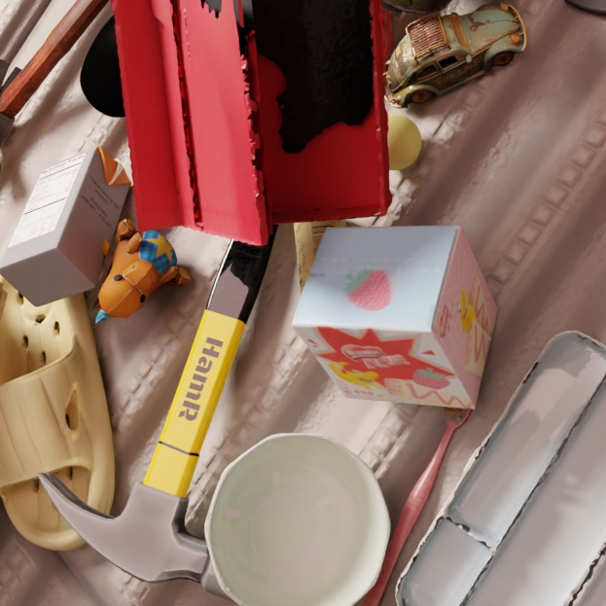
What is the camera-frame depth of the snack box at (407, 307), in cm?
56.1
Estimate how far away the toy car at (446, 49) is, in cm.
63.5
